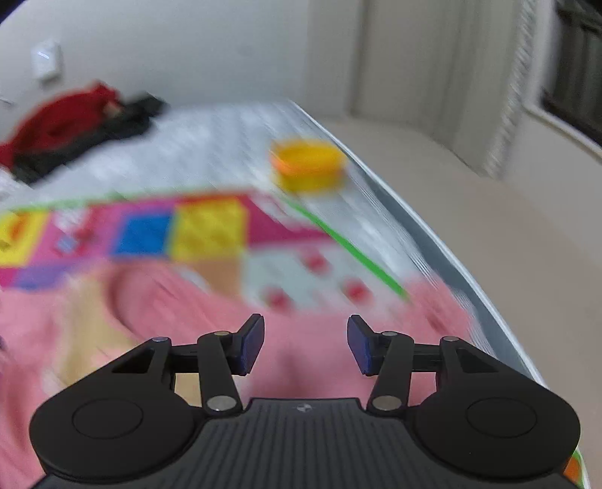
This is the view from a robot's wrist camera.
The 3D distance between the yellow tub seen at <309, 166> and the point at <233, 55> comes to 80.4 cm.
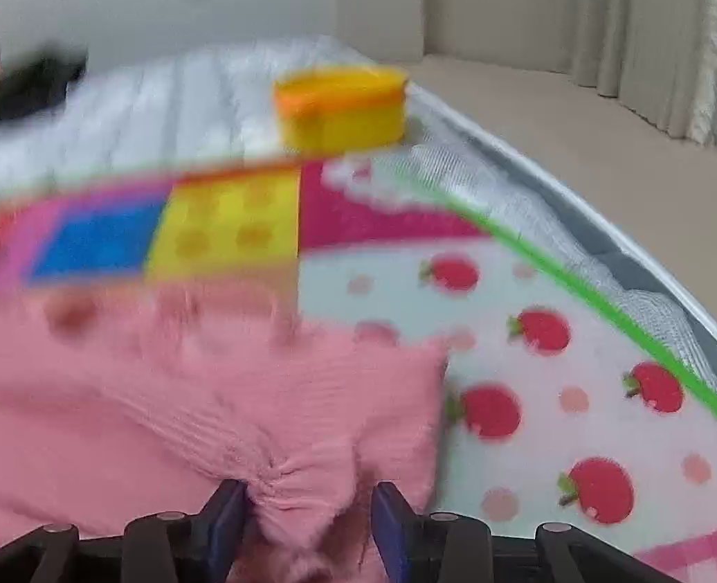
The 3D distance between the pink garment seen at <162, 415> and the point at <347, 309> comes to 13.1 cm.
